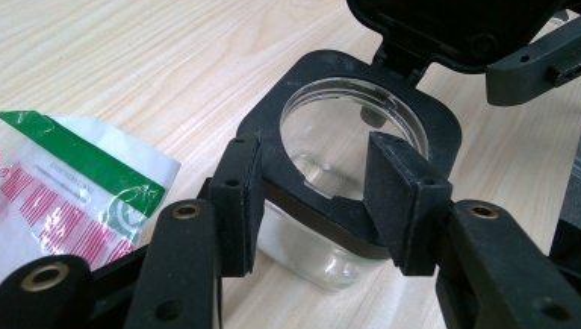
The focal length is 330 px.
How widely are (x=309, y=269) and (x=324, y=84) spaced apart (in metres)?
0.09

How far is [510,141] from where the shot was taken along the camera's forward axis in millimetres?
242

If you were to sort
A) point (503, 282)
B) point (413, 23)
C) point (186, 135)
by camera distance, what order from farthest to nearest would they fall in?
1. point (186, 135)
2. point (413, 23)
3. point (503, 282)

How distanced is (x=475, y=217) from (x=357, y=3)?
113 mm

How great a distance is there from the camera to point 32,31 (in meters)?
0.24

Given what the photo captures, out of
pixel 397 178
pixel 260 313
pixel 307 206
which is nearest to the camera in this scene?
pixel 397 178

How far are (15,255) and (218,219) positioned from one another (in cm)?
8.7

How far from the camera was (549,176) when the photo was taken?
230 mm

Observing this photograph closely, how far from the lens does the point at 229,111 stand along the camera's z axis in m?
0.22

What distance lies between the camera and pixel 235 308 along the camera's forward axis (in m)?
0.16

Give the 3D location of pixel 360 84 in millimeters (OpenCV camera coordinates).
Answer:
(32, -36, 149)

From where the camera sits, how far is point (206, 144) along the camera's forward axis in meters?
0.21

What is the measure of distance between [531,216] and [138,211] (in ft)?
0.76

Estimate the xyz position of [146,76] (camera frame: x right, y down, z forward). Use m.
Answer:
(-0.102, -0.062, 0.231)

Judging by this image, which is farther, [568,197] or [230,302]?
[568,197]

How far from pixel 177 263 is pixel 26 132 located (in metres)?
0.12

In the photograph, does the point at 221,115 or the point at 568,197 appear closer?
the point at 221,115

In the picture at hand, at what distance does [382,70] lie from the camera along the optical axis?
0.15m

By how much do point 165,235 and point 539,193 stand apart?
9.79 inches

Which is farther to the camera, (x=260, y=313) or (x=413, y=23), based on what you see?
(x=260, y=313)

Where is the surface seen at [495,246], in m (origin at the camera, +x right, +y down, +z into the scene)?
(0.038, 0.015, 0.061)

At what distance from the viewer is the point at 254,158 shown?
94 millimetres

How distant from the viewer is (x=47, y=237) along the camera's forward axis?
11.6 centimetres
